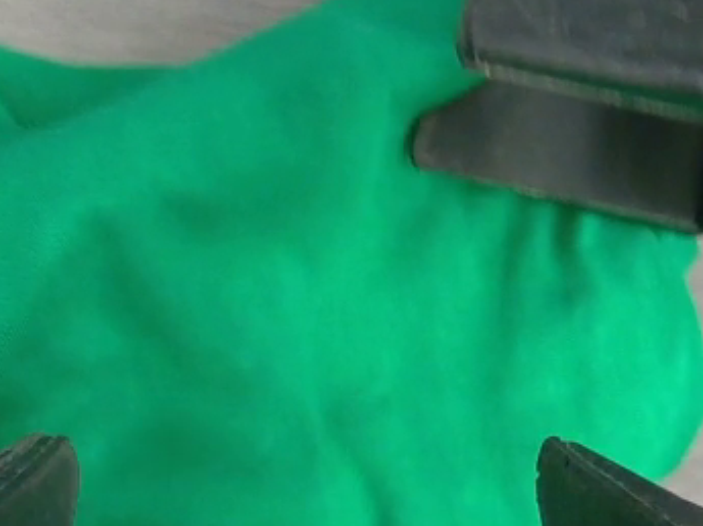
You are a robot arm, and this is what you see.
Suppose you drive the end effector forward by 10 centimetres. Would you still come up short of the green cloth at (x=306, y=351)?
Nope
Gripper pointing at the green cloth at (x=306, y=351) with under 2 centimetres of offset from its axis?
Nope
